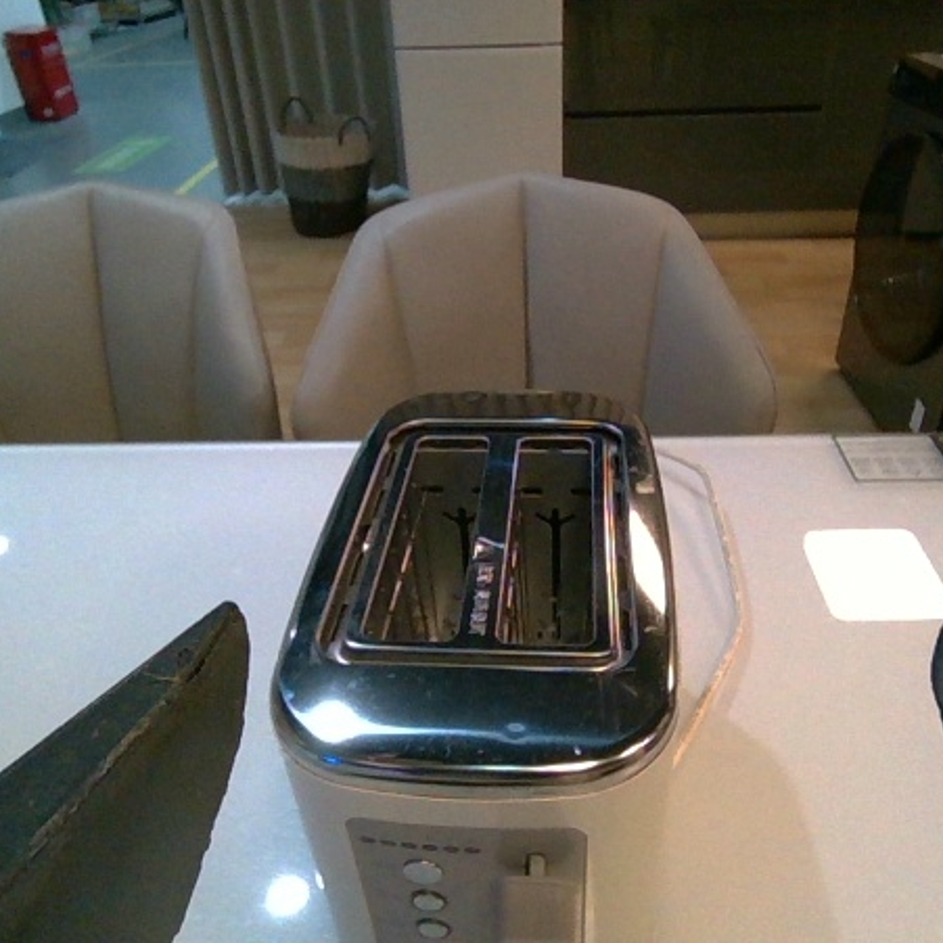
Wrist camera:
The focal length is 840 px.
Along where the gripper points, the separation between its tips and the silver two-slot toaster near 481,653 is 15 centimetres.
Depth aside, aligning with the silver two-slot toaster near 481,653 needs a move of 2 centimetres left and 15 centimetres down.
